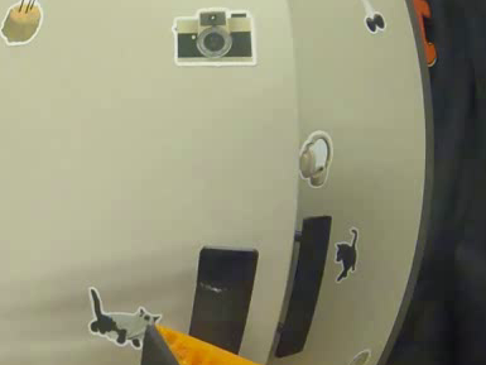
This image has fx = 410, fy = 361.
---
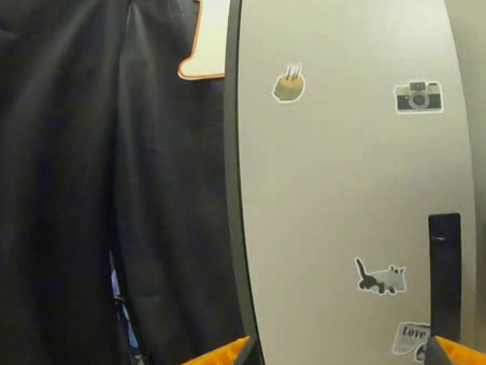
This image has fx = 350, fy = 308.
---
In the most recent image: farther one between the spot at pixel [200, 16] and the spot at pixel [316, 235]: The spot at pixel [200, 16].
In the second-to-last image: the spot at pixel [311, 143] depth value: 322 mm.
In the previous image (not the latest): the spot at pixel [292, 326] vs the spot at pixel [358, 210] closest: The spot at pixel [292, 326].
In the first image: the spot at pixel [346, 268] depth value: 352 mm.
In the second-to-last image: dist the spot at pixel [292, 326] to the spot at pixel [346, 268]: 102 mm.
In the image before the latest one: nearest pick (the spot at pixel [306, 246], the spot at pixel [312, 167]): The spot at pixel [306, 246].
